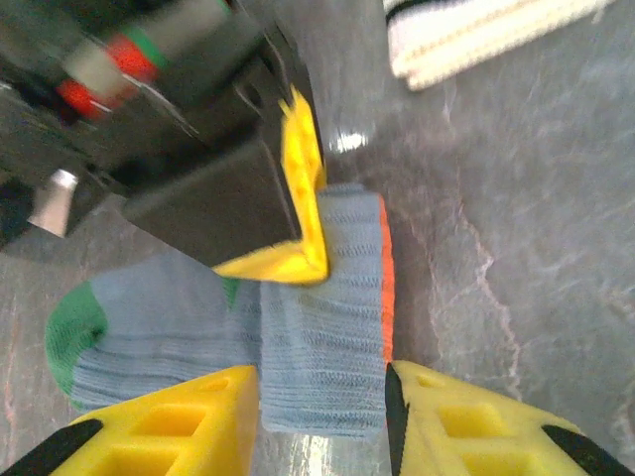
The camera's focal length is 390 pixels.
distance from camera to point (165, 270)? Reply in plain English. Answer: I'd estimate 20.9 centimetres.
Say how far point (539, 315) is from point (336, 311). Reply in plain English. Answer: I get 6.5 centimetres.
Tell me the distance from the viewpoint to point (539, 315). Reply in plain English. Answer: That's 12.4 centimetres.
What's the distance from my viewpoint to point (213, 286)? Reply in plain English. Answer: It's about 18.7 centimetres away.
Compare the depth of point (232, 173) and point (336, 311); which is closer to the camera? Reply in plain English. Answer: It looks like point (232, 173) is nearer.
